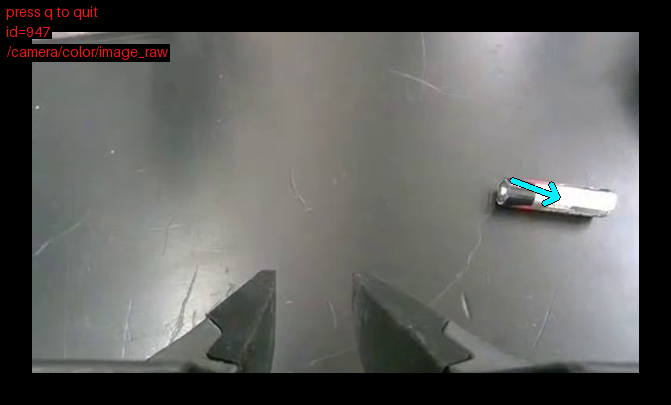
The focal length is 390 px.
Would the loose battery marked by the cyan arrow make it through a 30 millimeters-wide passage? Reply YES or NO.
YES
